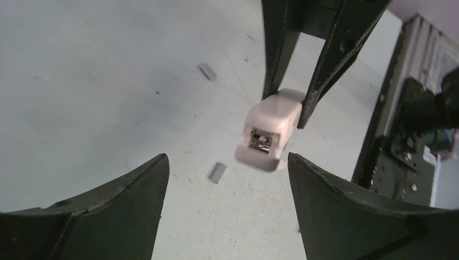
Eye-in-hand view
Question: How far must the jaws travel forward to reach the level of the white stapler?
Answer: Depth-wise, along the approach, the white stapler lies in front of the fingers by 1.7 cm.

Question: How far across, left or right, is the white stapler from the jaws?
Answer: Compared with the fingertips, the white stapler sits off to the side by 2.8 cm right.

